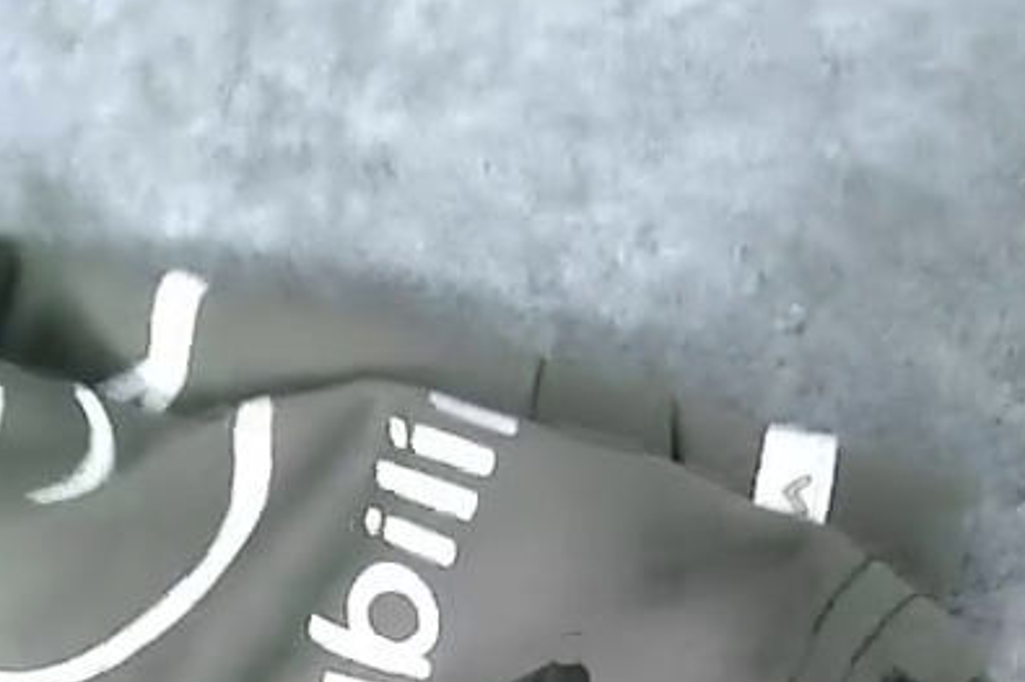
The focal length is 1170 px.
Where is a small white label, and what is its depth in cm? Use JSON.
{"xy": [792, 473], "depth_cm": 16.0}
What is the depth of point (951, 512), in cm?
17.3
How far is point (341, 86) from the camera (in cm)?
16.3
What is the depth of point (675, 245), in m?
0.168
